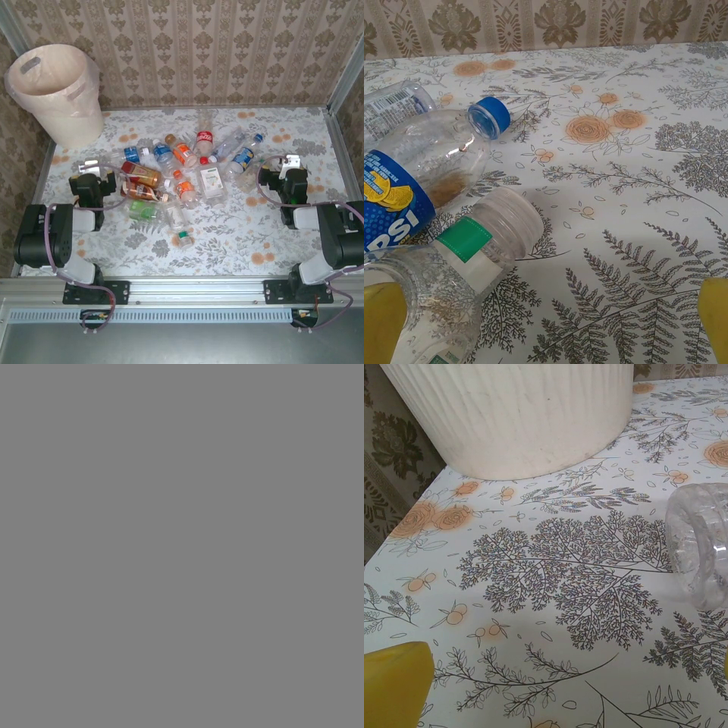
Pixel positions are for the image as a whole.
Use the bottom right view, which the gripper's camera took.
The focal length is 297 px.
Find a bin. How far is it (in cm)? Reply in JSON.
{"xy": [517, 417], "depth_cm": 22.3}
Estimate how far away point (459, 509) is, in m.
0.260
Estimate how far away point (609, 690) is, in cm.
14.6
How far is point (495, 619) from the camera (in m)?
0.183
